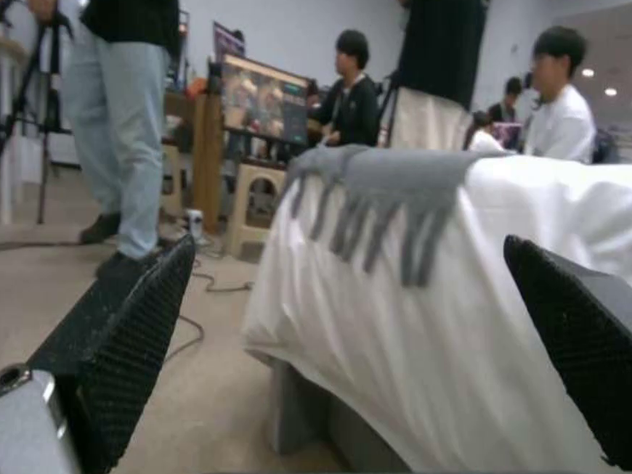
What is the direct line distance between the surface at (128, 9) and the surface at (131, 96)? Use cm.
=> Close to 24.5 cm.
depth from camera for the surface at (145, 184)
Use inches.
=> About 60.1 in from the camera.
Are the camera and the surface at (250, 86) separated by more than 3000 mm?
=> No.
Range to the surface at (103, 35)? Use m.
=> 1.394 m, roughly.
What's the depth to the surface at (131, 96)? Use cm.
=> Roughly 144.3 cm.
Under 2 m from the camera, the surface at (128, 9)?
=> Yes.
